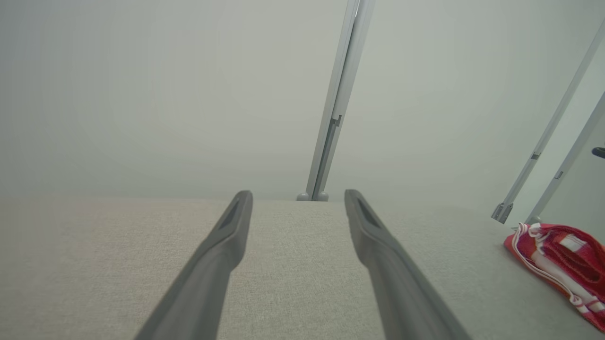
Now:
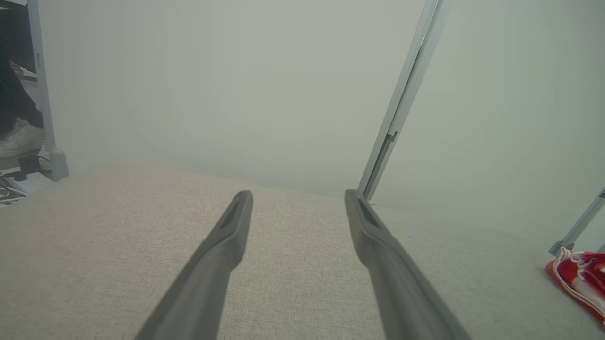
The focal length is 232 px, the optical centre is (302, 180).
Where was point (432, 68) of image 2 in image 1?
[369, 43]
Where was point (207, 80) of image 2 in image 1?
[99, 71]
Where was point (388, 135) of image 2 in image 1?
[333, 119]
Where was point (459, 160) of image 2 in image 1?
[405, 139]
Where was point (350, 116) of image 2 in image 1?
[287, 102]
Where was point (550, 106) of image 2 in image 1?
[484, 76]
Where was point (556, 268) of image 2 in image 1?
[515, 244]
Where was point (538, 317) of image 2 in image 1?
[510, 309]
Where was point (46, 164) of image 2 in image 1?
out of view
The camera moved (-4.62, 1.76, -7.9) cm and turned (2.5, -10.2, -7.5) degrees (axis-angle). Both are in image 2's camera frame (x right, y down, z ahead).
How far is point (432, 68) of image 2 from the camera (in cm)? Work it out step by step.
Same point in image 1: (369, 43)
Lens distortion: small
Corrected for the turn = (369, 43) rotated by (-2.5, 10.2, 7.5) degrees = (432, 59)
Shift in y = 59 - 68 = -9 px, too small to triangulate
Depth ~ 66.9 cm
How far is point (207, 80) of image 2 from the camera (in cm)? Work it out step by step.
Same point in image 1: (99, 71)
Lens distortion: too large to triangulate
Depth ~ 61.7 cm
